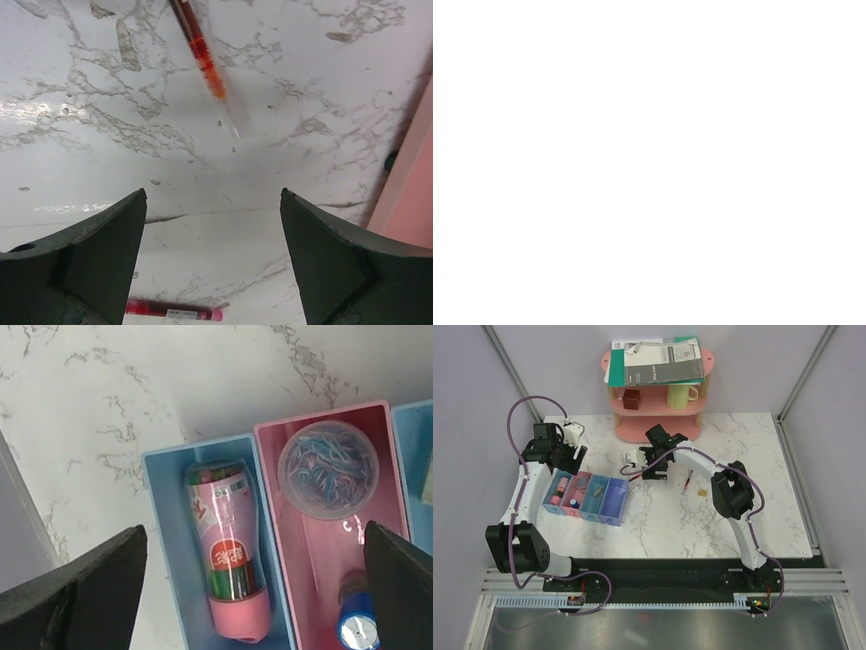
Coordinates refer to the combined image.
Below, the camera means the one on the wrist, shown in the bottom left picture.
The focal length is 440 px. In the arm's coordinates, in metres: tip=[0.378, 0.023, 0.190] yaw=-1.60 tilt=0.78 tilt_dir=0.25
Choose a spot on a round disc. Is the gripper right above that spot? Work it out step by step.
Round disc: pixel (329, 470)
Where the gripper would land: (312, 479)
Error right in the picture ≈ 0.011 m
Error up in the picture ≈ 0.006 m
Picture right, in the arm's axes = (cos(yaw), sin(yaw)) = (cos(-1.60), sin(-1.60)) = (-0.029, -1.000)
Picture up, in the arm's axes = (-sin(yaw), cos(yaw)) = (1.000, -0.029)
Move = error right · picture right + error up · picture up = 0.011 · (-0.029, -1.000) + 0.006 · (1.000, -0.029) = (0.006, -0.011) m
Goal = tip + move = (0.378, 0.023) + (0.006, -0.011) = (0.384, 0.012) m
Distance to move = √(0.006² + (-0.011)²) = 0.013 m
Lined up (within 0.02 m)? 0.013 < 0.02, so yes
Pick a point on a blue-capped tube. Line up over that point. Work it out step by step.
Blue-capped tube: pixel (356, 620)
Where the gripper would land: (312, 479)
Error right in the picture ≈ 0.031 m
Error up in the picture ≈ -0.080 m
Picture right, in the arm's axes = (cos(yaw), sin(yaw)) = (cos(-1.60), sin(-1.60)) = (-0.029, -1.000)
Picture up, in the arm's axes = (-sin(yaw), cos(yaw)) = (1.000, -0.029)
Move = error right · picture right + error up · picture up = 0.031 · (-0.029, -1.000) + (-0.080) · (1.000, -0.029) = (-0.081, -0.029) m
Goal = tip + move = (0.378, 0.023) + (-0.081, -0.029) = (0.297, -0.006) m
Distance to move = √((-0.081)² + (-0.029)²) = 0.086 m
Lined up before the move (within 0.02 m)? 0.086 ≥ 0.02, so no
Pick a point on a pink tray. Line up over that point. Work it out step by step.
Pink tray: pixel (326, 557)
Where the gripper would land: (312, 479)
Error right in the picture ≈ 0.005 m
Error up in the picture ≈ -0.063 m
Picture right, in the arm's axes = (cos(yaw), sin(yaw)) = (cos(-1.60), sin(-1.60)) = (-0.029, -1.000)
Picture up, in the arm's axes = (-sin(yaw), cos(yaw)) = (1.000, -0.029)
Move = error right · picture right + error up · picture up = 0.005 · (-0.029, -1.000) + (-0.063) · (1.000, -0.029) = (-0.063, -0.003) m
Goal = tip + move = (0.378, 0.023) + (-0.063, -0.003) = (0.315, 0.020) m
Distance to move = √((-0.063)² + (-0.003)²) = 0.063 m
Lined up before the move (within 0.02 m)? 0.063 ≥ 0.02, so no
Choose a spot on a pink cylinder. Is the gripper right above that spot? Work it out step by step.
Pink cylinder: pixel (226, 557)
Where the gripper would land: (312, 479)
Error right in the picture ≈ -0.055 m
Error up in the picture ≈ -0.054 m
Picture right, in the arm's axes = (cos(yaw), sin(yaw)) = (cos(-1.60), sin(-1.60)) = (-0.029, -1.000)
Picture up, in the arm's axes = (-sin(yaw), cos(yaw)) = (1.000, -0.029)
Move = error right · picture right + error up · picture up = -0.055 · (-0.029, -1.000) + (-0.054) · (1.000, -0.029) = (-0.052, 0.057) m
Goal = tip + move = (0.378, 0.023) + (-0.052, 0.057) = (0.326, 0.080) m
Distance to move = √((-0.052)² + 0.057²) = 0.077 m
Lined up (within 0.02 m)? 0.077 ≥ 0.02, so no
